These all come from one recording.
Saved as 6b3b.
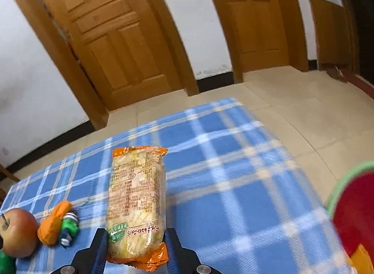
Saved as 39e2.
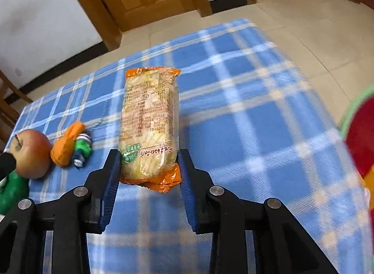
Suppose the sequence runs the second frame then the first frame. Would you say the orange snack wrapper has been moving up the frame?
no
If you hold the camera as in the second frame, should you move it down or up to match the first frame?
up
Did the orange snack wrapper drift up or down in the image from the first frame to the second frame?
up
